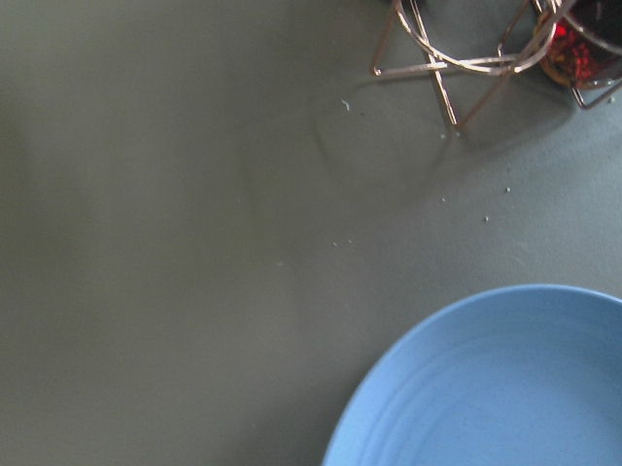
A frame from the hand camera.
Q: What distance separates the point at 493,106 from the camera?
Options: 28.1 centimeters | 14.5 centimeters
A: 28.1 centimeters
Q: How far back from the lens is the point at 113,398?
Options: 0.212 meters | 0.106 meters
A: 0.212 meters
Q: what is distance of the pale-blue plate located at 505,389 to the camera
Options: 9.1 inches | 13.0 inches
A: 9.1 inches
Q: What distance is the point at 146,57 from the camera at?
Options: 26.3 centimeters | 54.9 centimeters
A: 26.3 centimeters
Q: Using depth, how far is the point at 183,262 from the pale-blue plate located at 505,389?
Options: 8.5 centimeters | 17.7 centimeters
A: 17.7 centimeters
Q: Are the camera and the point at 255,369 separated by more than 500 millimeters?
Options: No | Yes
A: No
